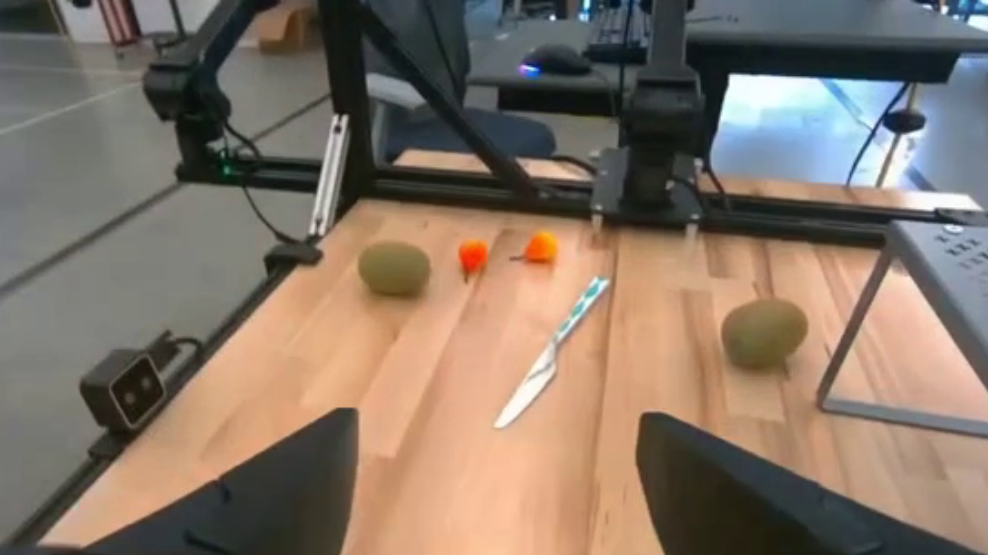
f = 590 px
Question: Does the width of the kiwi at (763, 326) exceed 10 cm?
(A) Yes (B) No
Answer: (B)

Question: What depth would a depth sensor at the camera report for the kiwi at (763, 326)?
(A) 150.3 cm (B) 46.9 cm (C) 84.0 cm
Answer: (B)

